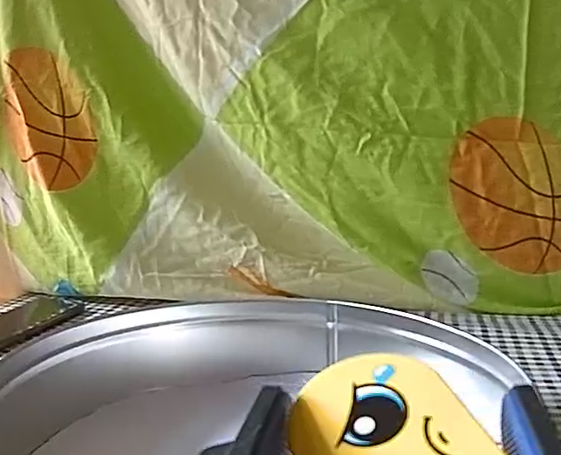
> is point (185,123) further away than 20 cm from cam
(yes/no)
yes
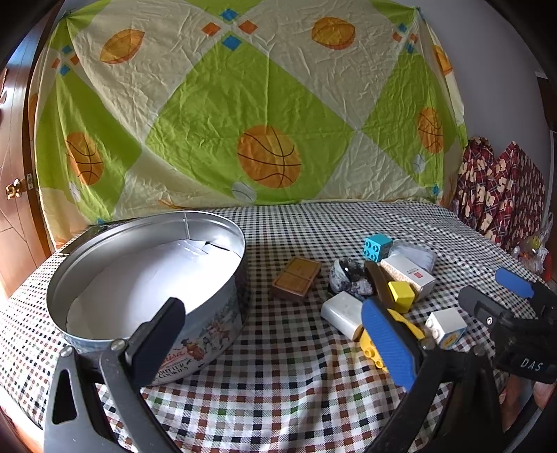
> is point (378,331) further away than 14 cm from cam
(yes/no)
no
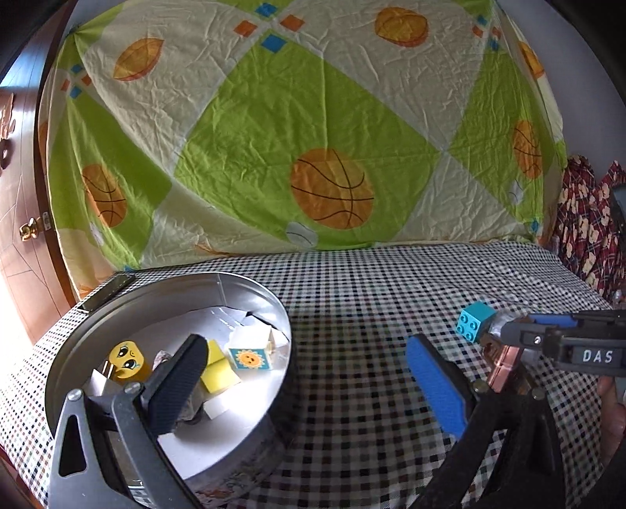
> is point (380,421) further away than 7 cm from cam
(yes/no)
yes
